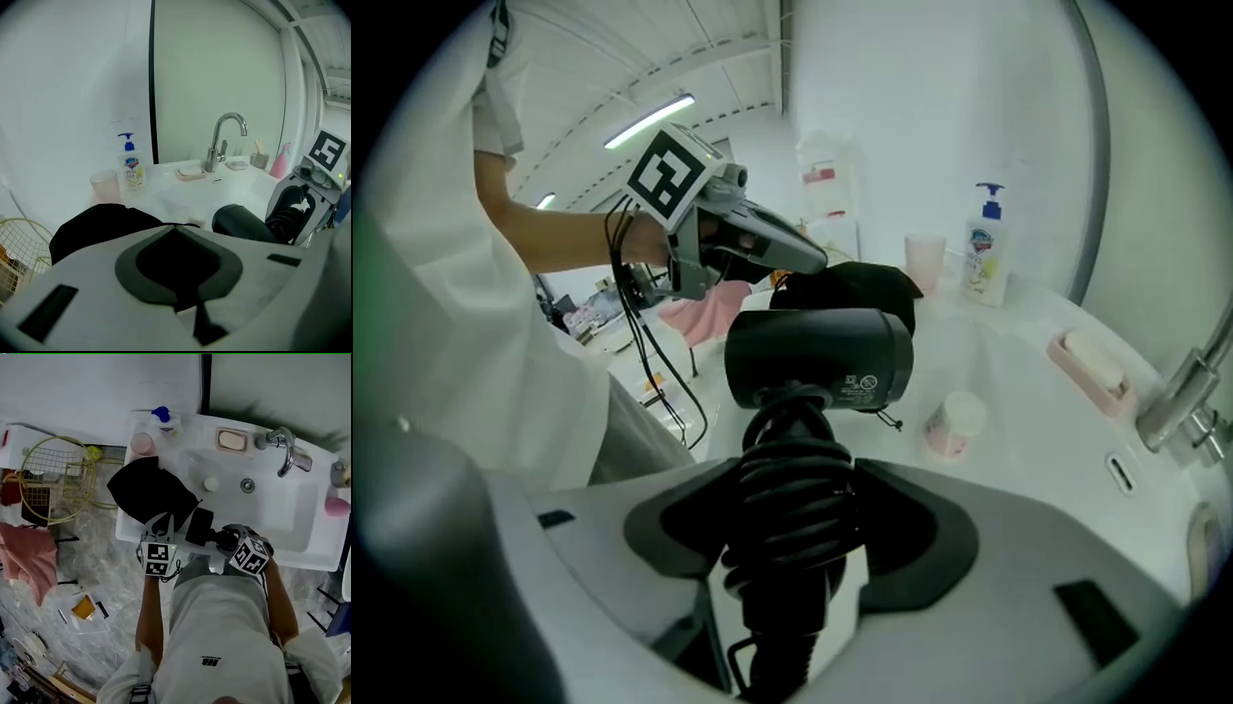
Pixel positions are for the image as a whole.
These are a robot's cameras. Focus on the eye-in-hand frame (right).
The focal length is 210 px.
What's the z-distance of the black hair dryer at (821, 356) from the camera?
I'd say 0.121m.
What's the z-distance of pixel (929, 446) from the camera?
I'd say 0.233m.
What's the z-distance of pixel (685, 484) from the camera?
I'd say 0.072m.
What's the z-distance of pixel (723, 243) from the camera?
I'd say 0.166m.
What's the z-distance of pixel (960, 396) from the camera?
I'd say 0.205m.
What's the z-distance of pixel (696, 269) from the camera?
I'd say 0.188m.
